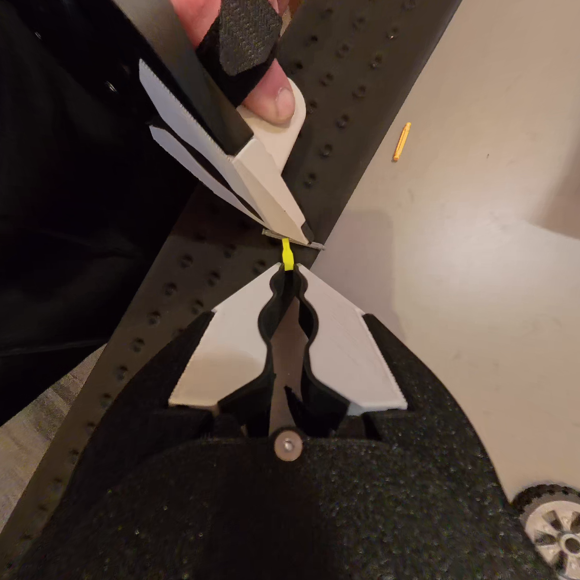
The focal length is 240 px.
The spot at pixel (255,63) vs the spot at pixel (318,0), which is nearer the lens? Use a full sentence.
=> Checking the spot at pixel (255,63) against the spot at pixel (318,0), the one with less depth is the spot at pixel (255,63).
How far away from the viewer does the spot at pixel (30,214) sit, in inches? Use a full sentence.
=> From where the picture was taken, the spot at pixel (30,214) is about 5.6 in away.
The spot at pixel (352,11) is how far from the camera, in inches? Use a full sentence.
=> The spot at pixel (352,11) is at a depth of 6.4 in.
